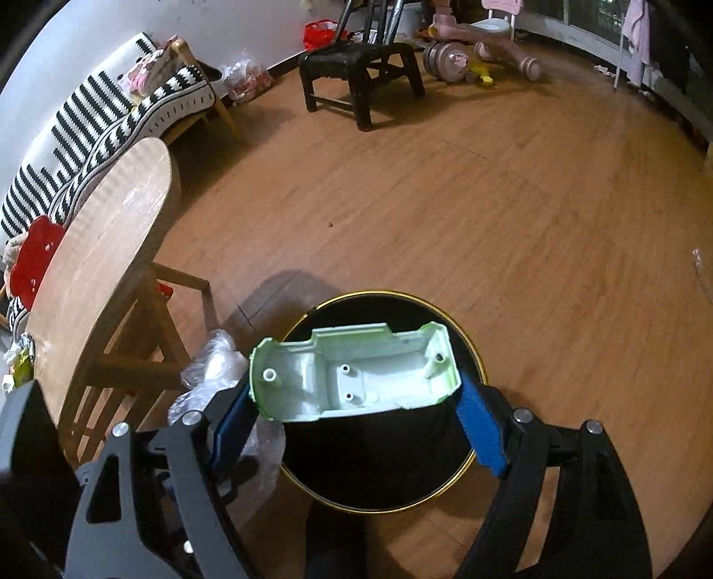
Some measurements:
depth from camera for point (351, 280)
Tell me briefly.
In this image, the depth of point (351, 280) is roughly 60.7 cm.

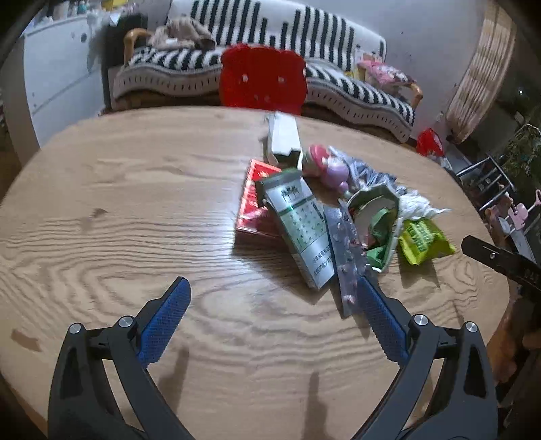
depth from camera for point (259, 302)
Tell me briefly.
In this image, the depth of point (259, 302) is roughly 16.1 cm.

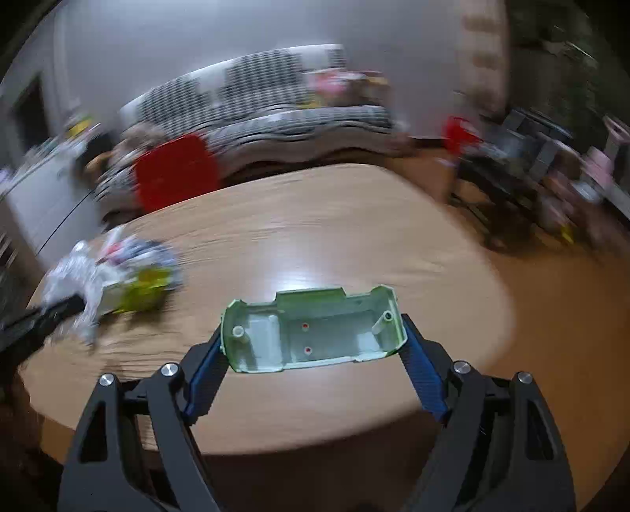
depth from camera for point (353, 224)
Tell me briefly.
In this image, the depth of point (353, 224) is roughly 35.9 cm.

